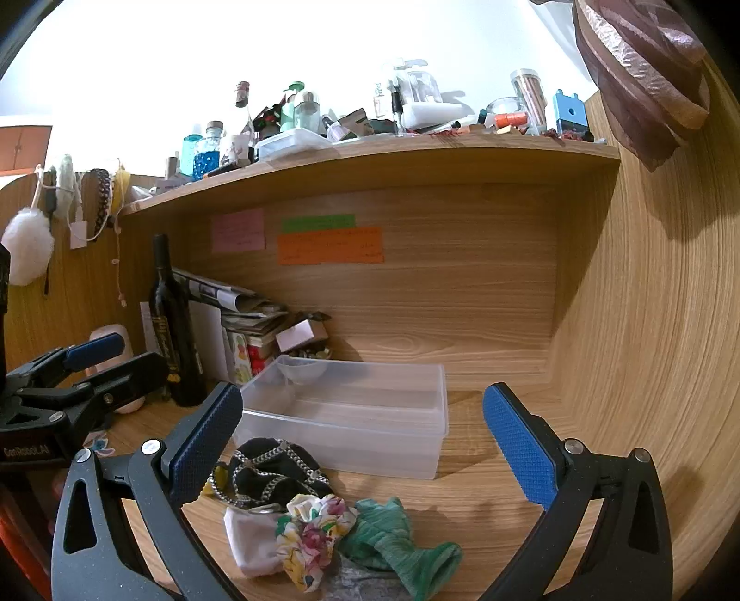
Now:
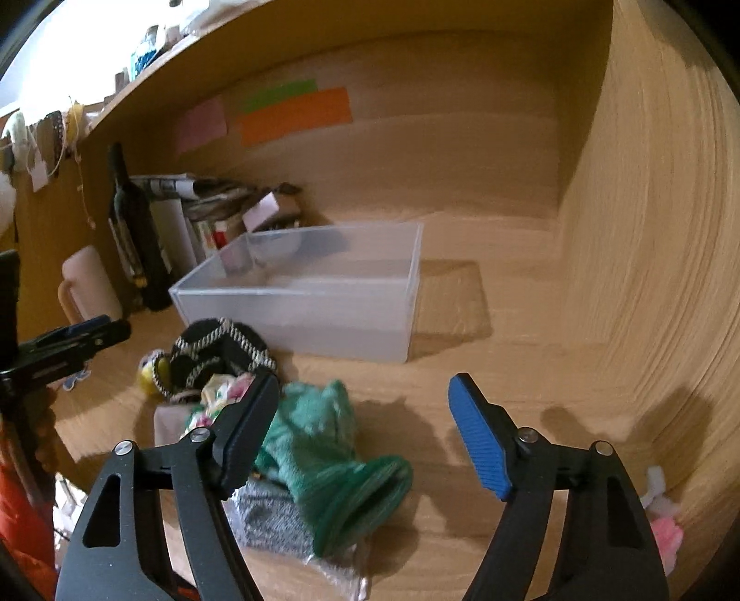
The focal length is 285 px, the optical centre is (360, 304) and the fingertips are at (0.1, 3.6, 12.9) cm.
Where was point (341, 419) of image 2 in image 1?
[408, 523]
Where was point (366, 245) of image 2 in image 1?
[392, 378]
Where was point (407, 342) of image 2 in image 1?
[437, 464]
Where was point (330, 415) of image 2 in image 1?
[401, 521]
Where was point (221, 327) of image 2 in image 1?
[279, 447]
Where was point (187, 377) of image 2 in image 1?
[261, 490]
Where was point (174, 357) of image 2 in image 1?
[238, 469]
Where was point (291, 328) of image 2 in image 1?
[336, 451]
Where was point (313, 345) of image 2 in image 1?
[355, 465]
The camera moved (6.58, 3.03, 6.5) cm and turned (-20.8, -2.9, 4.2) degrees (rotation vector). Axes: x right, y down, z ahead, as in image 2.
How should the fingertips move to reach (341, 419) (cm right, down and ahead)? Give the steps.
Match in image 1: (408, 523)
Lens distortion: too large to triangulate
Estimated depth: about 13.7 cm
Right of the camera: about -1.0 cm
Down from the camera: about 5.9 cm
Offset = (right, down, depth) - fingertips = (-1.0, 5.9, 13.7) - (0.1, 3.6, 12.9) = (-1.1, 2.3, 0.8) cm
Between the fingers? no
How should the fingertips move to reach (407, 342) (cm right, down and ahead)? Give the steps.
Match in image 1: (437, 464)
Lens distortion: too large to triangulate
Estimated depth: about 23.9 cm
Right of the camera = (x - centre x) * depth / focal length = (407 - 360) * 23.9 / 285 = 3.9 cm
Down from the camera = (y - centre y) * depth / focal length = (342 - 304) * 23.9 / 285 = 3.2 cm
Offset = (right, down, depth) - fingertips = (3.9, 3.2, 23.9) - (0.1, 3.6, 12.9) = (3.8, -0.4, 11.0) cm
Between the fingers? no
